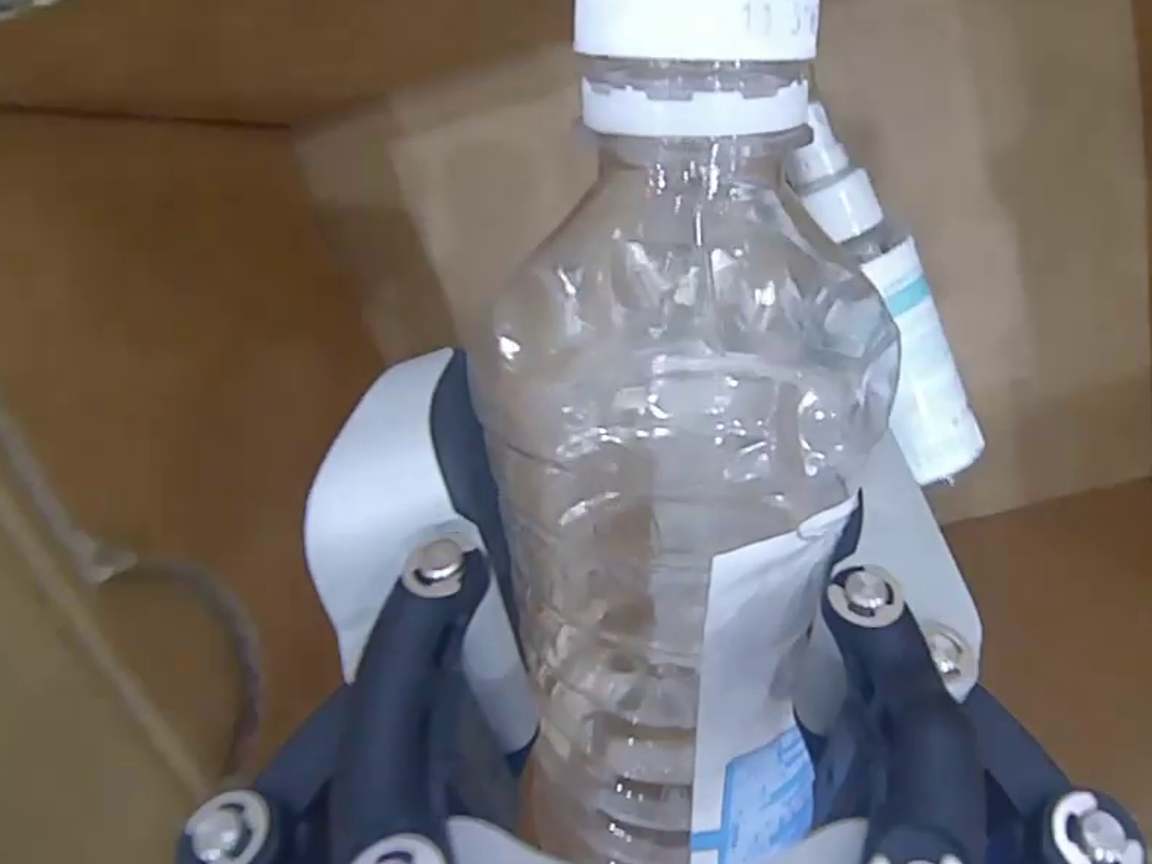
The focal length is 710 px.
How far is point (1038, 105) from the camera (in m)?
0.237
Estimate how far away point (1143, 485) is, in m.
0.284
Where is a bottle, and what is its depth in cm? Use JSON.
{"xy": [681, 375], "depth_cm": 8.9}
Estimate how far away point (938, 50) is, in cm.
23.1
